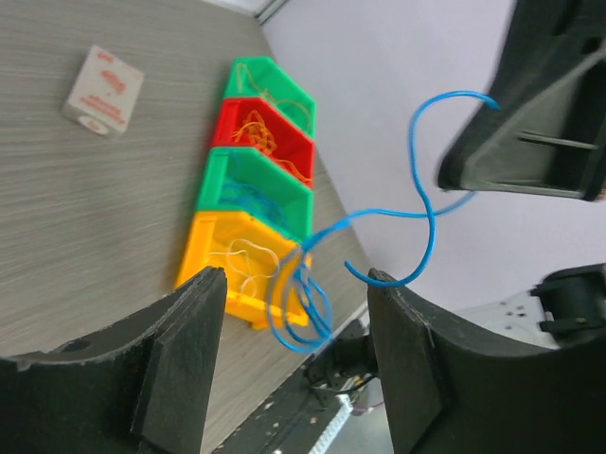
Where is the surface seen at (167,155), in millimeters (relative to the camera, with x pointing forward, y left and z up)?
(536, 198, 106)

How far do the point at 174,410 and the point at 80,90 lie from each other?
1.549 feet

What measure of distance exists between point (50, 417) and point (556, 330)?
51.2 cm

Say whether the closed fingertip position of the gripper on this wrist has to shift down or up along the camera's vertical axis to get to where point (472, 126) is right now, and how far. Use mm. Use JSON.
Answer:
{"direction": "up", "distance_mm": 60}

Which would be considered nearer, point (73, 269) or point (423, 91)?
point (73, 269)

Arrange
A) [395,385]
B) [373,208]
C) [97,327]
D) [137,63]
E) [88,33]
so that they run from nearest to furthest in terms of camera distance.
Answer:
1. [395,385]
2. [97,327]
3. [88,33]
4. [137,63]
5. [373,208]

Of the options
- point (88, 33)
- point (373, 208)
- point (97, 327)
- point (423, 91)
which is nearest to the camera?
point (97, 327)

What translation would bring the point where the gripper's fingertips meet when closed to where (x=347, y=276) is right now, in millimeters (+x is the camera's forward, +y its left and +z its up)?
(635, -94, -82)

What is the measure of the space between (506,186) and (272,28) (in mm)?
920

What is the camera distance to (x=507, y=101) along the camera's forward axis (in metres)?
0.151

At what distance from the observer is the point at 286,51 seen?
914 millimetres

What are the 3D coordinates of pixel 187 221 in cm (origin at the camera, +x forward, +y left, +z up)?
(52.4, 16.4, 1.0)

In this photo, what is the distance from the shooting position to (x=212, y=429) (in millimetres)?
444

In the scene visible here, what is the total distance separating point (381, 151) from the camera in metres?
0.847

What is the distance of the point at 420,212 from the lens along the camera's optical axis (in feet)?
2.728

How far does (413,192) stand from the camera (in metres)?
0.831

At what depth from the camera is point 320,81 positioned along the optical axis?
0.885m

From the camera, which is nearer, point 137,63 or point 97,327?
point 97,327

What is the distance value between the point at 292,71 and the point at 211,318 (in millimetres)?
899

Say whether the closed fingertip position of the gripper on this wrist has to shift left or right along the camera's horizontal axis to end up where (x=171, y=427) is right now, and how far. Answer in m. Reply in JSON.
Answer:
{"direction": "left", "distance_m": 0.027}

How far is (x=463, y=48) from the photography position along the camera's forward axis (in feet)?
2.345

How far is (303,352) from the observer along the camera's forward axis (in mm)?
588

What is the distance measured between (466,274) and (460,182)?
749mm

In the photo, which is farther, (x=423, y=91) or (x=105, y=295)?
(x=423, y=91)

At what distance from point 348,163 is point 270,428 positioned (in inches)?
23.65

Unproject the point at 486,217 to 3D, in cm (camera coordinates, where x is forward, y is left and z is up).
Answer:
(76.6, -37.8, 2.5)

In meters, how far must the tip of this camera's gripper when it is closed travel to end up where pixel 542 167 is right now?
0.127
